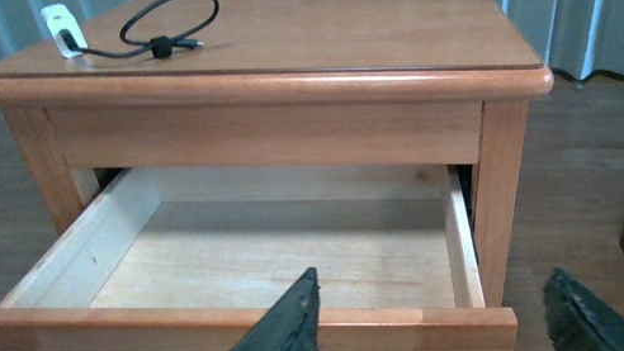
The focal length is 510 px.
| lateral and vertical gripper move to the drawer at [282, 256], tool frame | Left: 11 centimetres; down: 26 centimetres. |
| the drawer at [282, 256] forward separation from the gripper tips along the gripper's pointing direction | 31 centimetres. |
